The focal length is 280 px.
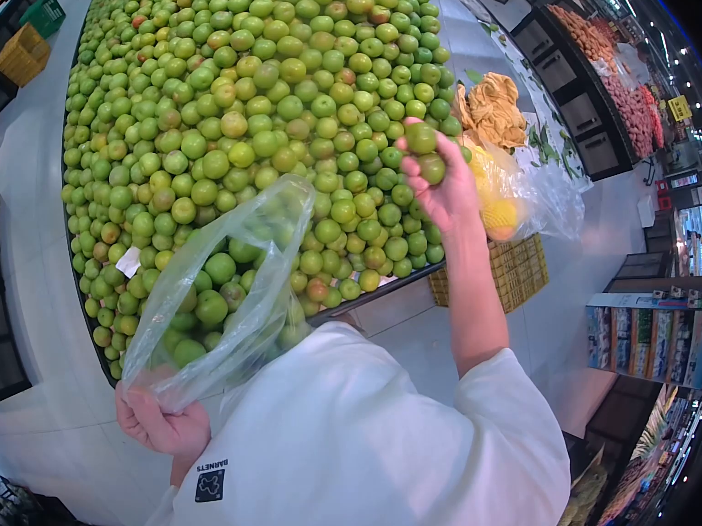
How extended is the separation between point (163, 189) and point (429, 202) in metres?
0.371

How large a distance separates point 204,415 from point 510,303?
1.143m

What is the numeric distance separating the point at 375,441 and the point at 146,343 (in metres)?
0.202

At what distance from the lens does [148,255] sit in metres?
0.360

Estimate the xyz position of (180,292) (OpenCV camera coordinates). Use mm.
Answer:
(-134, 23, 193)

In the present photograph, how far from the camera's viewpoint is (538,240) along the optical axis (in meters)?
1.132

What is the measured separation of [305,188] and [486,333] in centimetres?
29.5

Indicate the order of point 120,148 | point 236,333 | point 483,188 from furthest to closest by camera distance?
point 483,188 → point 120,148 → point 236,333

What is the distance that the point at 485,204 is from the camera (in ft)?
1.685

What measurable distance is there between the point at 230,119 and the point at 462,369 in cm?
49.1

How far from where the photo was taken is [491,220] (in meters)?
0.502

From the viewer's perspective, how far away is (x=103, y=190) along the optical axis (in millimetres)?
312

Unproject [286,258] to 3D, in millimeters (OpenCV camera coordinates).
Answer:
(-63, -5, 271)

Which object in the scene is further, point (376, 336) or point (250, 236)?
point (376, 336)

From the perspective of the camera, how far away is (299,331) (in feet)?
1.287

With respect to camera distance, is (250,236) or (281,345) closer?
(250,236)

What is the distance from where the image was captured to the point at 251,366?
1.088 feet

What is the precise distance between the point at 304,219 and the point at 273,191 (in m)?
0.042

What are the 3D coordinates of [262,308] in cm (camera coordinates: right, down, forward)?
(-7.7, 4.0, 23.5)

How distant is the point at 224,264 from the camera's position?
1.072ft

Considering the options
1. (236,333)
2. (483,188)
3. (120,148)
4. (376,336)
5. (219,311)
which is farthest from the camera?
(376,336)

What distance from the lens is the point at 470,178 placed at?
30.2 centimetres

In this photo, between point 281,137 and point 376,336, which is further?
point 376,336
